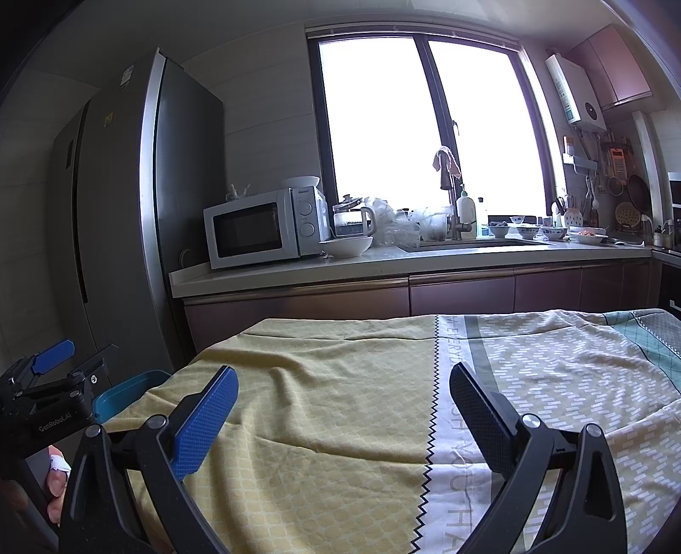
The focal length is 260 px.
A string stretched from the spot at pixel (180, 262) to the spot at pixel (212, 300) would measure 0.24 m.
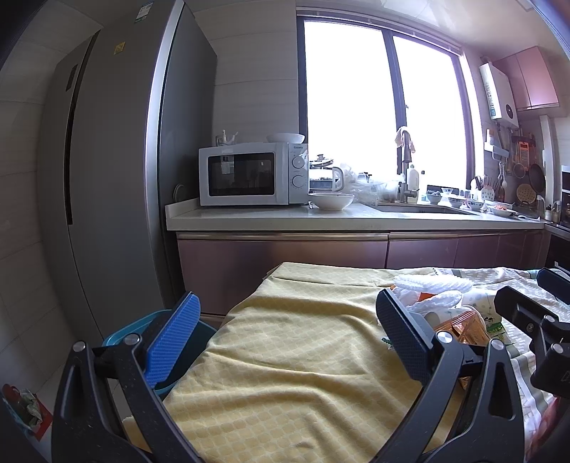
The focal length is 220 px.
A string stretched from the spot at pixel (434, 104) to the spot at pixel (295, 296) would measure 1.75 m.
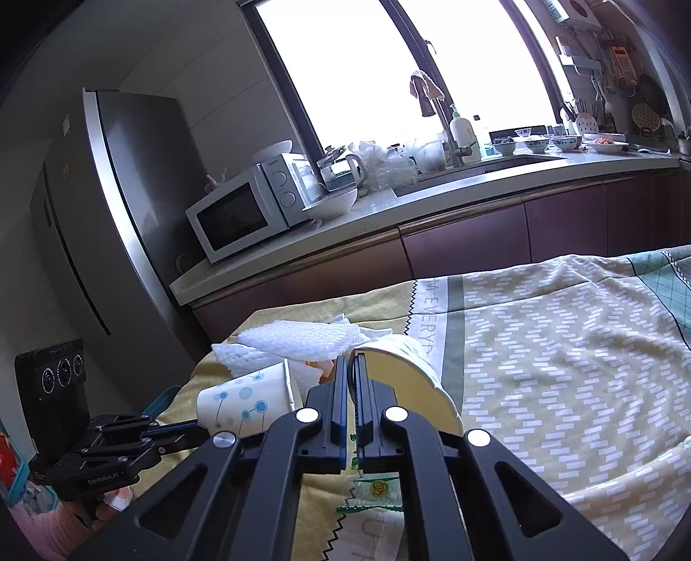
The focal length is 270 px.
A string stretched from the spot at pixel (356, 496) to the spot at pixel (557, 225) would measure 0.76 m.
